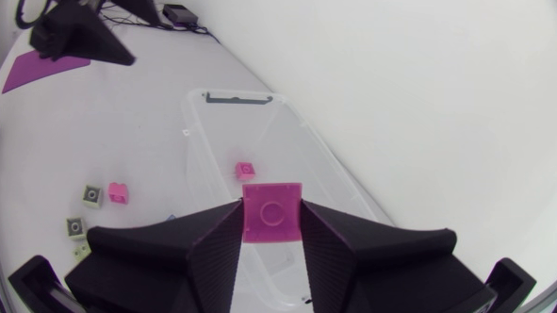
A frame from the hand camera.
Depth ordering question: the spot at pixel (229, 36) in front of the spot at pixel (375, 57) relative to the camera?

Nope

I'm trying to figure out if the spot at pixel (294, 214) or the spot at pixel (429, 193) is closer to the camera. Which? Reply in plain English.

Looking at the spot at pixel (294, 214) and the spot at pixel (429, 193), what sits nearer the lens is the spot at pixel (294, 214).

Find the depth of the spot at pixel (330, 55). Reply in plain English.

The estimated depth of the spot at pixel (330, 55) from the camera is 22.2 inches.

If I'm looking through this camera, how far away is the spot at pixel (368, 153)? Reply in plain English.

The depth of the spot at pixel (368, 153) is 23.1 inches.

